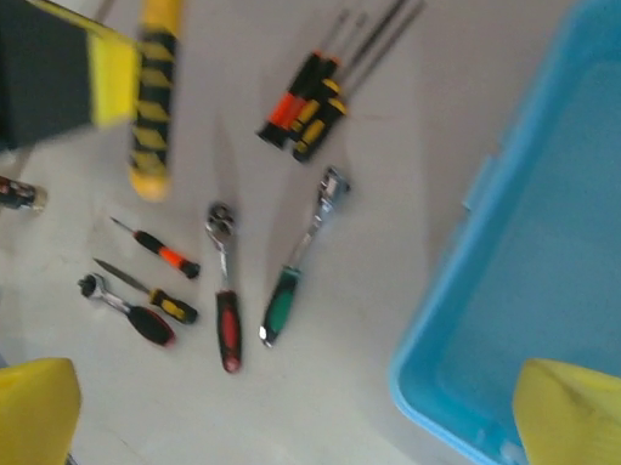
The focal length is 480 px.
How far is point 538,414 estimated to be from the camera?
8.9 centimetres

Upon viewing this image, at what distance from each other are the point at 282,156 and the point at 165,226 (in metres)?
0.15

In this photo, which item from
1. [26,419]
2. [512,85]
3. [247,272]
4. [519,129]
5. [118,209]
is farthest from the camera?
[118,209]

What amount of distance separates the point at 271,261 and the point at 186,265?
88 mm

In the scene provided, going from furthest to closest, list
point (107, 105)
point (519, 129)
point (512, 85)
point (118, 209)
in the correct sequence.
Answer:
1. point (118, 209)
2. point (512, 85)
3. point (519, 129)
4. point (107, 105)

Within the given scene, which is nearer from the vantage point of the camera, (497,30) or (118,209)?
(497,30)

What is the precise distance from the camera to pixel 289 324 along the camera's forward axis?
390 mm

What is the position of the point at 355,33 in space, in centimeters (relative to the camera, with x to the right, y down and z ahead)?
(4.1, -18.1, 42.8)

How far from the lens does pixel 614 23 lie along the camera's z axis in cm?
28.3

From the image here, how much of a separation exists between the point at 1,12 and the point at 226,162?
0.30 metres

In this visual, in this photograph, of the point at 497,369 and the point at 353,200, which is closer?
the point at 497,369

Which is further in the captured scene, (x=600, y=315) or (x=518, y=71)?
(x=518, y=71)

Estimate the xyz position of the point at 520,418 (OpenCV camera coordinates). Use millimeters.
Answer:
(41, 36, 96)

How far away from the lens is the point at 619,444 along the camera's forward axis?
69 millimetres

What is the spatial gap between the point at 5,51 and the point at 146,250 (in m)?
0.34

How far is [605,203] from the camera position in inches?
11.94

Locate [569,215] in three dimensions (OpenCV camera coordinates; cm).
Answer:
(16.5, -1.1, 31.1)

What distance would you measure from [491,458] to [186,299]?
0.962 ft

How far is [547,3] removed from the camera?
1.160 ft

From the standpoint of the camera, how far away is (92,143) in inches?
22.67

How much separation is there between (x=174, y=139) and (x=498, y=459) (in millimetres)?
417

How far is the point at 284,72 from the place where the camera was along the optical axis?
1.499 feet

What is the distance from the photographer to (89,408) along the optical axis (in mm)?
471
